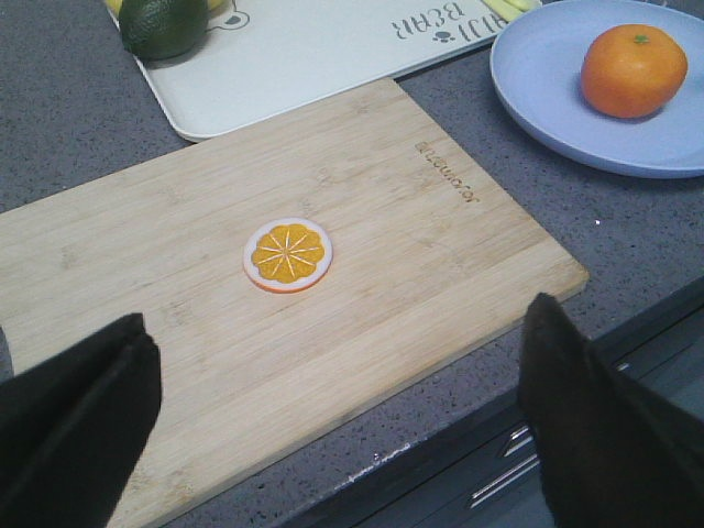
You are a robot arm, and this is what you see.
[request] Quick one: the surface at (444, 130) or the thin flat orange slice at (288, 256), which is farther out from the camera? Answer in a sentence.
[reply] The surface at (444, 130) lies farther out.
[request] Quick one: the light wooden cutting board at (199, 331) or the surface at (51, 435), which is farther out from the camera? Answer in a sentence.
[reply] The light wooden cutting board at (199, 331) lies farther out.
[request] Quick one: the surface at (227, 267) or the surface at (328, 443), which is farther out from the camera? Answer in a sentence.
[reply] The surface at (227, 267) lies farther out.
